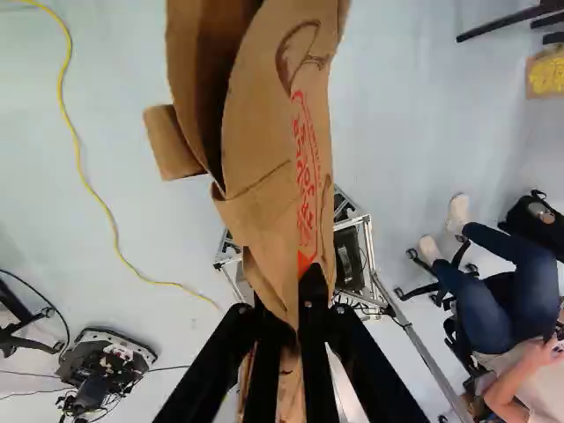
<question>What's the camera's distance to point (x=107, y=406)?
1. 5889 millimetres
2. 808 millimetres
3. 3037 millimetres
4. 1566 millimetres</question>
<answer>4</answer>
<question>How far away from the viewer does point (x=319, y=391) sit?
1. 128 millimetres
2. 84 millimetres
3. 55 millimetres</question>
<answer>2</answer>
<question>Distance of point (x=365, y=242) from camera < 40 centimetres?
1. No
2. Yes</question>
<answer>1</answer>
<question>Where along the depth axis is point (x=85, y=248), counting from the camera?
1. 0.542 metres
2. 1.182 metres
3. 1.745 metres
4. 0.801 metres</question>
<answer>2</answer>
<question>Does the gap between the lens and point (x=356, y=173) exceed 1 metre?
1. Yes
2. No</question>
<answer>1</answer>
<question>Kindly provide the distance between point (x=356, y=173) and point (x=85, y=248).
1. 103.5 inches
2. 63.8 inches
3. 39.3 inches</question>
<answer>2</answer>
